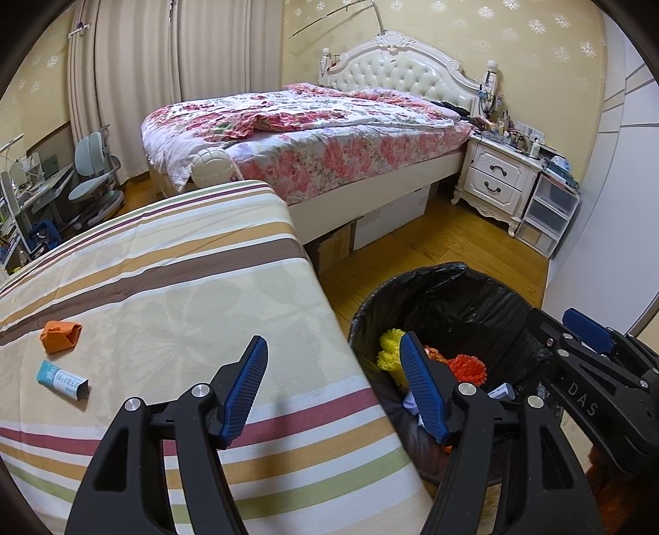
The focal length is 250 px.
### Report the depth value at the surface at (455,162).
Approx. 55.1 inches

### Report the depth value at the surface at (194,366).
Approx. 5.3 inches

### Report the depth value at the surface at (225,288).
Approx. 7.2 inches

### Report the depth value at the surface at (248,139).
Approx. 21.5 inches

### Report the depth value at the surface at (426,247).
Approx. 49.9 inches

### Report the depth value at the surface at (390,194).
Approx. 41.5 inches

